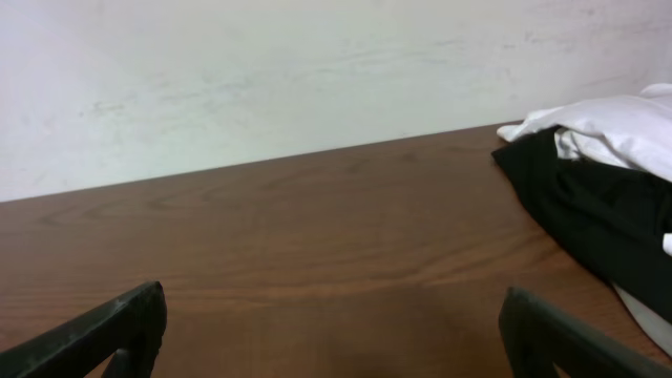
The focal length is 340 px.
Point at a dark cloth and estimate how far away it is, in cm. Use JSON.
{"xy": [599, 204], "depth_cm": 30.1}
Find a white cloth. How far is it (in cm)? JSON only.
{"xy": [614, 132], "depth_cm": 33.8}
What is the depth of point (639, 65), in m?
0.551
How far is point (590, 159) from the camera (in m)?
0.346
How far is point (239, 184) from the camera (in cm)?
55.9
